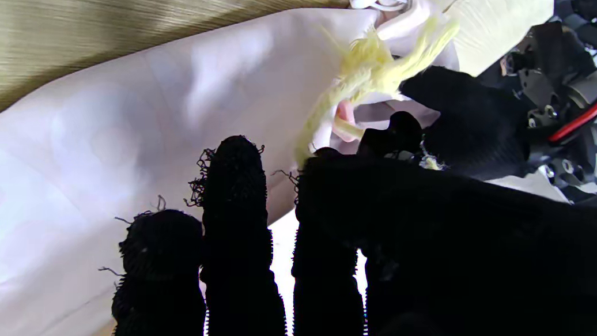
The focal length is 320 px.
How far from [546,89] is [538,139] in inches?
1.35

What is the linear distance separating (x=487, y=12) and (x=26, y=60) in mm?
407

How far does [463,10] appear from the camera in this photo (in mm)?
293

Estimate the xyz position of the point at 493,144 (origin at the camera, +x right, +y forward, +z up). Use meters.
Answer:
(0.123, 0.191, 0.015)

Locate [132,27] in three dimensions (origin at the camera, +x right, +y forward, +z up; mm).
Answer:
(-61, 117, 52)

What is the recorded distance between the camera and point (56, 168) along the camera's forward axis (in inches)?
4.93

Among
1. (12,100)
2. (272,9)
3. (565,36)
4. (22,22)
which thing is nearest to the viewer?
(22,22)

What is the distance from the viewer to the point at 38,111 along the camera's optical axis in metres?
0.12

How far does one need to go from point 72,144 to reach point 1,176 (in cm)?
2.4

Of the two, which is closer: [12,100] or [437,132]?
[12,100]

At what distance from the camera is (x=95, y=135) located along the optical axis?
0.13m

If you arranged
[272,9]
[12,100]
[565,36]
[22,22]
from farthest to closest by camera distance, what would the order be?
[565,36], [272,9], [12,100], [22,22]

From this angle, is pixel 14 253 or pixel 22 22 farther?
pixel 14 253

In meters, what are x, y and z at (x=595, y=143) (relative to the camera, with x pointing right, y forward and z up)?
(0.172, 0.171, 0.014)

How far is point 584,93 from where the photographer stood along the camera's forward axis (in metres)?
0.18

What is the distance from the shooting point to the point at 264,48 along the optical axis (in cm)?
15.5

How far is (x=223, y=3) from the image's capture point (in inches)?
5.11

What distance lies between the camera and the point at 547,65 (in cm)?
19.6

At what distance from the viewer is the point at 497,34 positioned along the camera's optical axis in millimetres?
436

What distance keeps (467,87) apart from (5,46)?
21.5cm

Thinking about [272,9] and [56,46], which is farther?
[272,9]

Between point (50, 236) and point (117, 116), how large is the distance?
2.28 inches
